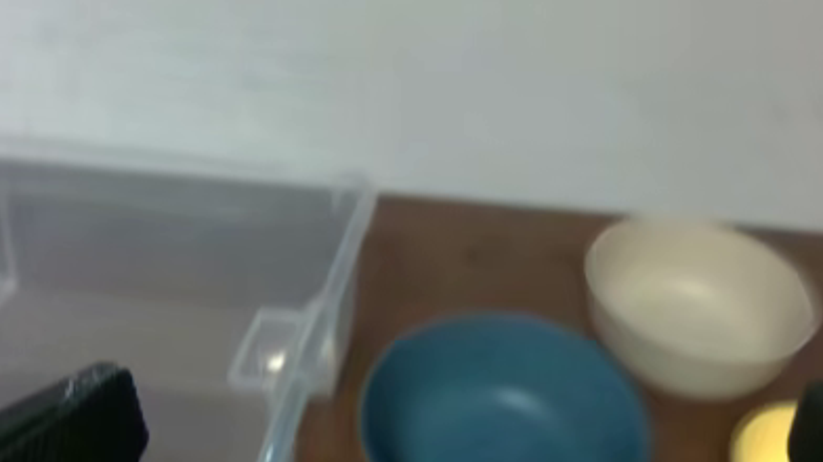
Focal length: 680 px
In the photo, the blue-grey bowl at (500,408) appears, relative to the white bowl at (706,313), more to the left.
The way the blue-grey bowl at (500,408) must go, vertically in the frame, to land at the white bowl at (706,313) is up.
